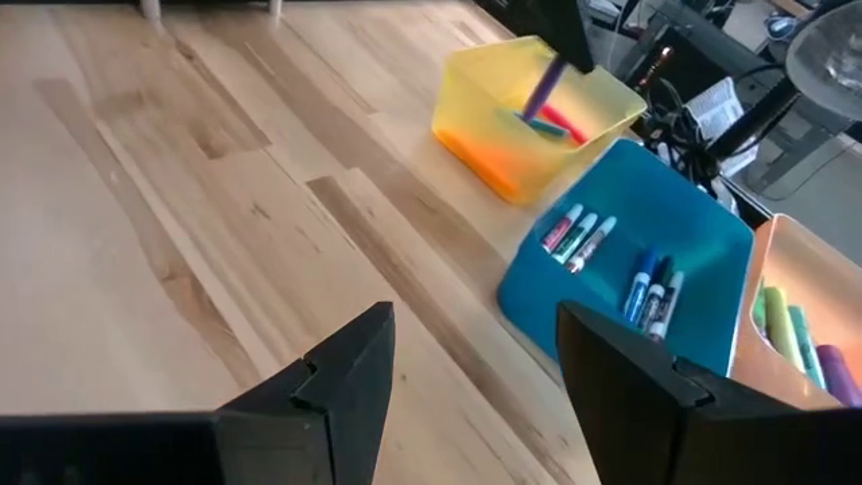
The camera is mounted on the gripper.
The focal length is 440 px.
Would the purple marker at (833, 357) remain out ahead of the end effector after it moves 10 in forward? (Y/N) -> N
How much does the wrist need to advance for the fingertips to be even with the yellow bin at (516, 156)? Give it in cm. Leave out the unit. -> 23.3
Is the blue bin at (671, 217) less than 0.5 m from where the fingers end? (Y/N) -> Y
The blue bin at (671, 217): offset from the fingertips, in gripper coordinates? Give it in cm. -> right 18.3; down 5.3; forward 25.0
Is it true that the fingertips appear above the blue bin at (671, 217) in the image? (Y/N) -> N
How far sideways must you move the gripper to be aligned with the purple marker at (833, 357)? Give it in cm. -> right 30.3
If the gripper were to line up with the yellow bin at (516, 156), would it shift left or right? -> right
